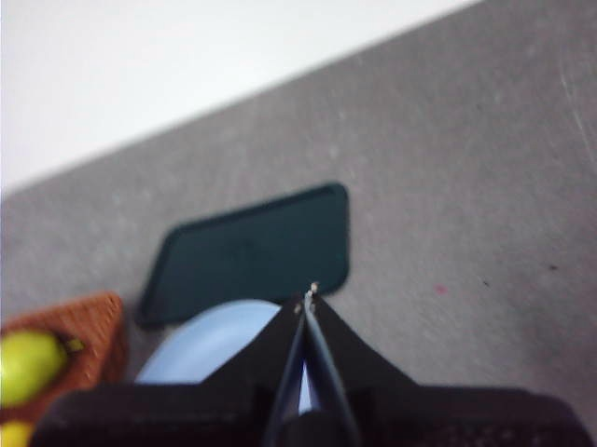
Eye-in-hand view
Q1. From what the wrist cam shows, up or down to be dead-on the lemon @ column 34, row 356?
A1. down

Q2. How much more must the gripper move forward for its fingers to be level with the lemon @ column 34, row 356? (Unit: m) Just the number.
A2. 0.248

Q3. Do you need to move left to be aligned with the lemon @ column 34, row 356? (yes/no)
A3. Yes.

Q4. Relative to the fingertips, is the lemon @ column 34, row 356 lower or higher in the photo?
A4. Lower.

